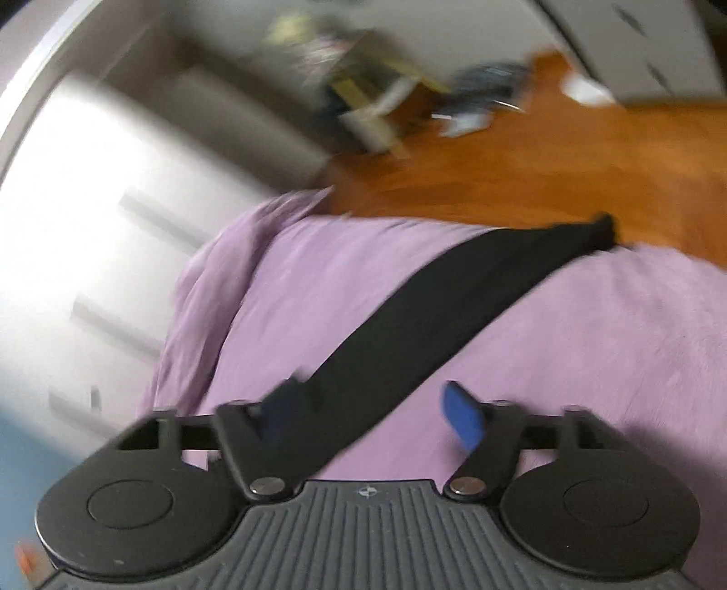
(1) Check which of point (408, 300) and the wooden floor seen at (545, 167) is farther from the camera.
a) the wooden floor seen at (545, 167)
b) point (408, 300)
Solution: a)
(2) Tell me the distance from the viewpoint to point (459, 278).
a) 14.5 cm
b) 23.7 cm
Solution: b)
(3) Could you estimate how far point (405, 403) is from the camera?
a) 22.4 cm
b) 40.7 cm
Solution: a)
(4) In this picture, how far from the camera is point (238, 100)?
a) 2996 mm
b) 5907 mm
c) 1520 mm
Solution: a)
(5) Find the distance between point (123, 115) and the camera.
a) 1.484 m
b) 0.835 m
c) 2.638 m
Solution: a)
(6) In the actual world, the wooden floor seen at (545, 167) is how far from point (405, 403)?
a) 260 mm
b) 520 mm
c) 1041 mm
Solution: c)
